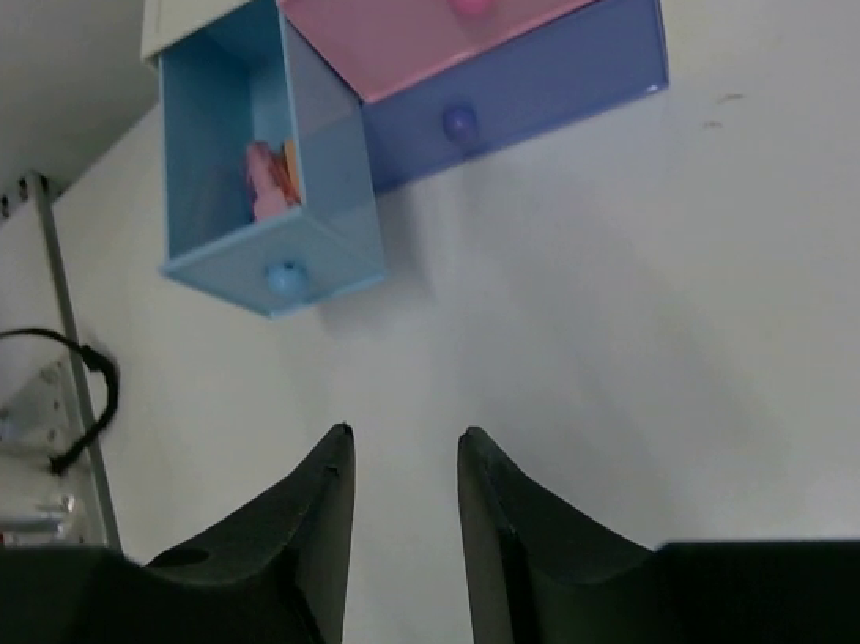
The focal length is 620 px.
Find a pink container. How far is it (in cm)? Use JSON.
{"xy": [391, 25], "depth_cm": 28.4}
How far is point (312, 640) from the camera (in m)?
0.09
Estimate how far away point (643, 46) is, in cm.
30.7
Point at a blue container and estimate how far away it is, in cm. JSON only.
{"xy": [243, 81], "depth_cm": 34.1}
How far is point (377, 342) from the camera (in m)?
0.38
